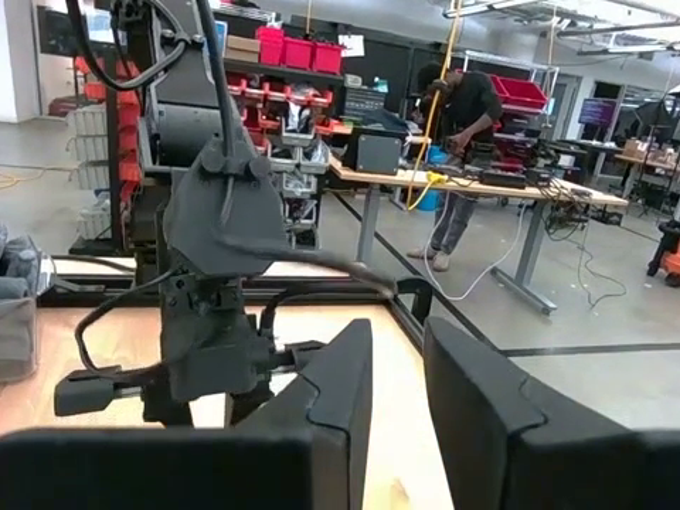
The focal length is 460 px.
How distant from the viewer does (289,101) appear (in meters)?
2.075

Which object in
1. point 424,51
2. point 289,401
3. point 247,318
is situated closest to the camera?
point 289,401

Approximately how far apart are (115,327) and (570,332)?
2.544m

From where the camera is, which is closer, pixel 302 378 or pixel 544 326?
pixel 302 378

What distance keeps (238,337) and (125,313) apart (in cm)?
45.8

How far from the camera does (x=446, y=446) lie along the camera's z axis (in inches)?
3.39

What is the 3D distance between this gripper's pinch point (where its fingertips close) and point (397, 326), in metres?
0.624

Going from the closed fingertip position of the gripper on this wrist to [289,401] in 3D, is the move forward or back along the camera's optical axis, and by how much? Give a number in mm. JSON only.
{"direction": "back", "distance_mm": 42}

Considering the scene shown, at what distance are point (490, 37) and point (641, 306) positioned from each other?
10.821ft

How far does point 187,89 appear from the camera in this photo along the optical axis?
1.150ft

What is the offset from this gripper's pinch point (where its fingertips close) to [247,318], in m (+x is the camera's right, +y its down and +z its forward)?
(-0.073, 0.022, 0.188)

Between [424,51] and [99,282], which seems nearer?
[99,282]

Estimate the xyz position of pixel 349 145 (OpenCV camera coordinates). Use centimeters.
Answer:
(4.6, -53.7, 225.0)

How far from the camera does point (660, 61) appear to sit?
4.841m

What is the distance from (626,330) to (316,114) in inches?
85.84

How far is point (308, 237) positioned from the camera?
236.8 cm

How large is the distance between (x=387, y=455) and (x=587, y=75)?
5.594 m

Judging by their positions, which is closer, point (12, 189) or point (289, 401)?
point (289, 401)

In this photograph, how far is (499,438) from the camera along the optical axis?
62mm

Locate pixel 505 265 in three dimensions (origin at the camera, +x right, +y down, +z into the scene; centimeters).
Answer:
(123.0, 8.0, 338.3)

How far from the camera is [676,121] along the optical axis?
463.2 centimetres

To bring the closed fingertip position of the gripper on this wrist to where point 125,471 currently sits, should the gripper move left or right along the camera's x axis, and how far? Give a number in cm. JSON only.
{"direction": "left", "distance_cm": 3.0}

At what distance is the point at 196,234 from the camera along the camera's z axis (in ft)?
0.805

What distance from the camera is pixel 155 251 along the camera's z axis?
66.4 centimetres

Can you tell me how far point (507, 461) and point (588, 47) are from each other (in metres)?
5.942

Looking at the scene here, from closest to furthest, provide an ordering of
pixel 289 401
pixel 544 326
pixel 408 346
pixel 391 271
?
pixel 289 401 → pixel 408 346 → pixel 544 326 → pixel 391 271

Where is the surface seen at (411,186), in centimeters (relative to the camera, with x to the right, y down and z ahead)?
(35.0, -33.5, 223.5)
